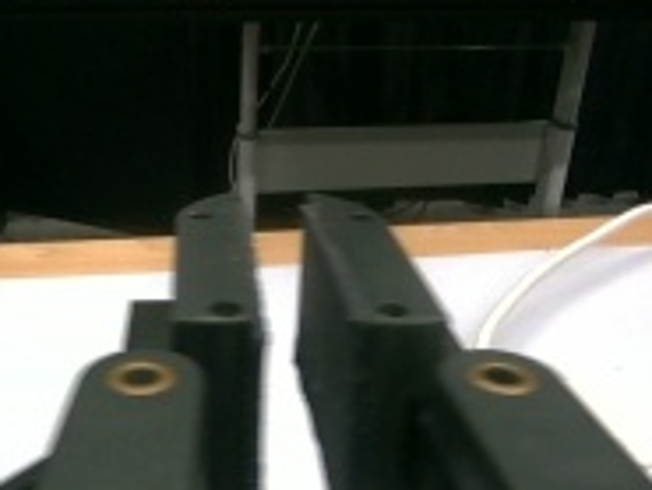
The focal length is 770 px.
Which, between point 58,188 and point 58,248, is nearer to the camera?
point 58,248

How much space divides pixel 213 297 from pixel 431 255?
1.460 feet

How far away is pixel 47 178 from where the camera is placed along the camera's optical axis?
2096mm

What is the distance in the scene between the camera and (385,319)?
0.083m

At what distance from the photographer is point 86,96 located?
2.028 meters

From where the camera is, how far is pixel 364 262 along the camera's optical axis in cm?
9.6

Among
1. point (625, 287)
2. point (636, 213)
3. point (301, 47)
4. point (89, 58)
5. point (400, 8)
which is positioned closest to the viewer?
point (625, 287)

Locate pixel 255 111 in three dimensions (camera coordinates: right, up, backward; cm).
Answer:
(-16.9, 30.8, -178.9)

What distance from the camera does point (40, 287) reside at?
0.426 meters

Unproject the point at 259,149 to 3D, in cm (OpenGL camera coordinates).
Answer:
(-17.2, 23.4, -191.1)

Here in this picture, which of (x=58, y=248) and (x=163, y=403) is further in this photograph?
(x=58, y=248)

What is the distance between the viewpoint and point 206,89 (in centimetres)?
206.7

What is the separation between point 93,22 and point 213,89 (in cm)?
97.4

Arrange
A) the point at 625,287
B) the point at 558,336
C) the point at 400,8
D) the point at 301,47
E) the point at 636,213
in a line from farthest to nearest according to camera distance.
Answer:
the point at 301,47, the point at 400,8, the point at 636,213, the point at 625,287, the point at 558,336

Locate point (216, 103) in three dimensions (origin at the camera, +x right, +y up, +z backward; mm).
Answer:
(-302, 380, -2085)

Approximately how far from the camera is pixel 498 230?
579mm

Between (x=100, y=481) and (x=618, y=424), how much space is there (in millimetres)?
323

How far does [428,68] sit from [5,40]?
1.175 m

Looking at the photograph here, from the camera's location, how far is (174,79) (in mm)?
2039

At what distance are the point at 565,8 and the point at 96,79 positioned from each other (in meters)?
1.220

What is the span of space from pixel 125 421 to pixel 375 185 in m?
1.962

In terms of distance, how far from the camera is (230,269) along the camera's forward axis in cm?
9.3
